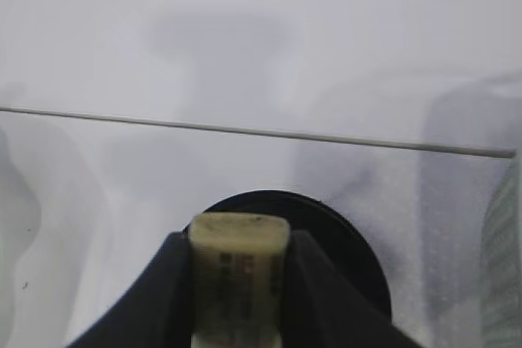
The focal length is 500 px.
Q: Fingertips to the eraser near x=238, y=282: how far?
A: approx 0.014m
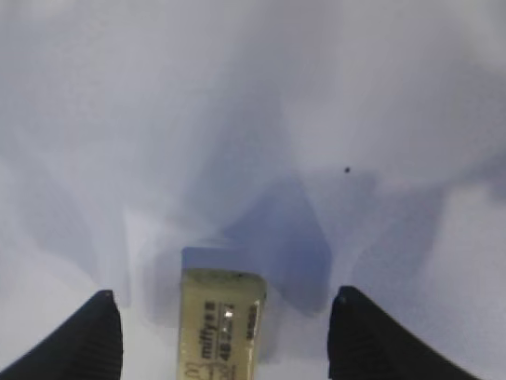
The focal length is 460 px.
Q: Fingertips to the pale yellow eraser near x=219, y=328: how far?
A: approx 0.007m
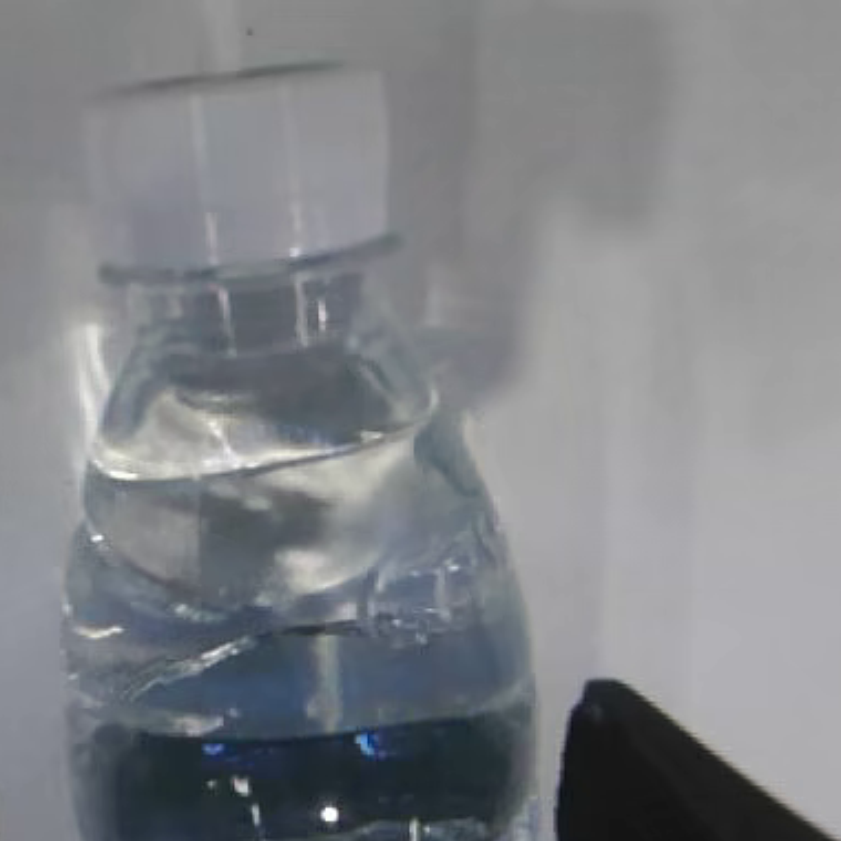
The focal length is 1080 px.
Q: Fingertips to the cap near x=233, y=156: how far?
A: approx 0.072m
